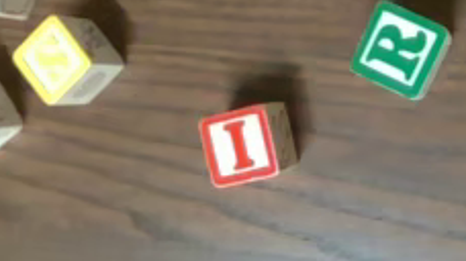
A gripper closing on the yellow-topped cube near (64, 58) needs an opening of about 4 centimeters.
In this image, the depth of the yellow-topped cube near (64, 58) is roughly 29 centimeters.
